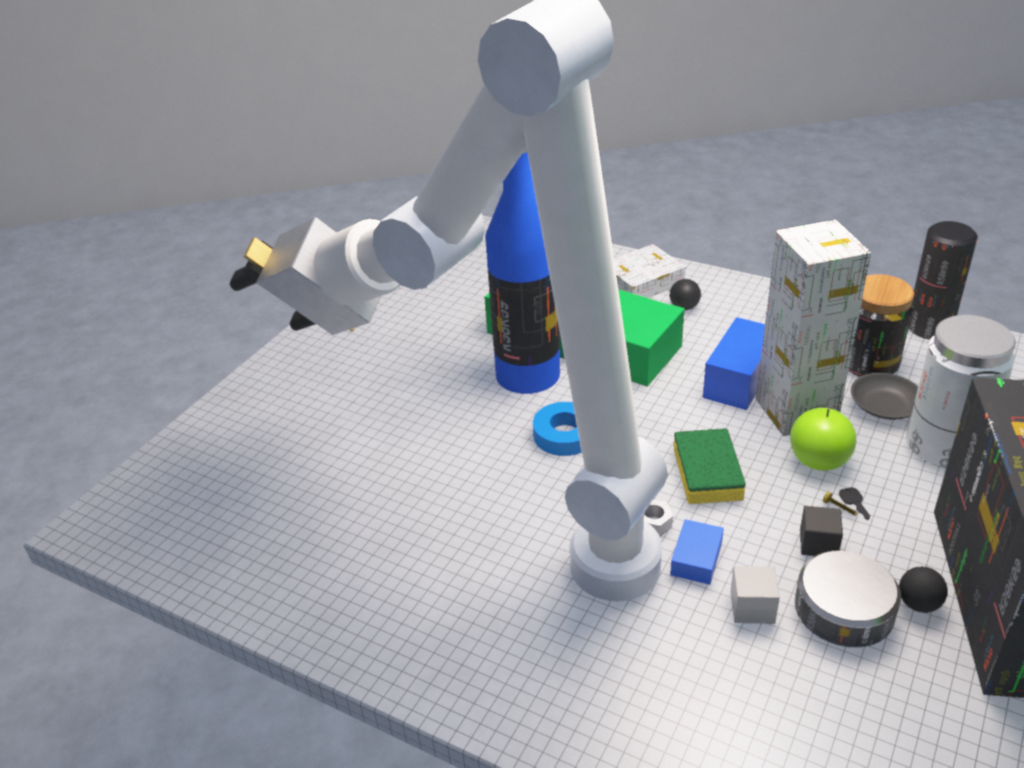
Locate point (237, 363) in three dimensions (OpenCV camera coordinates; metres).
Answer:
(-0.727, -0.054, 2.669)

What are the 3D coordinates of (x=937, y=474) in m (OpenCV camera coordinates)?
(0.428, 0.091, 1.014)

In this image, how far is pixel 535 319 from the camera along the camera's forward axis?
3.577 ft

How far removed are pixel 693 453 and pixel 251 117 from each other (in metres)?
2.655

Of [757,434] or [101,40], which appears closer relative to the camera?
[757,434]

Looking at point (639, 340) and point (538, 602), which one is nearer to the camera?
point (538, 602)

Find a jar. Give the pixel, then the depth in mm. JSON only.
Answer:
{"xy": [951, 377], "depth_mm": 955}

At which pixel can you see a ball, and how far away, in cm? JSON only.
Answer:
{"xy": [923, 589], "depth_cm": 85.7}

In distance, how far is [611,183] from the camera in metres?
3.379

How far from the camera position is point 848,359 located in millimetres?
1027

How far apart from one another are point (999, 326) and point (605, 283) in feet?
1.496

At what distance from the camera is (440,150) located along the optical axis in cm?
347.0

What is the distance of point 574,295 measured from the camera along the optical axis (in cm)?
74.6

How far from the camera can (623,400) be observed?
80.3cm

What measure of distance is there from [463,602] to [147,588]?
30.1cm

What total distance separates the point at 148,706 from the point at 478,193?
1.452 metres

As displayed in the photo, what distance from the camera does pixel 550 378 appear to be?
3.774 feet

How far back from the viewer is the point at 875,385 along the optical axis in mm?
1119

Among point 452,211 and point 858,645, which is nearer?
point 452,211
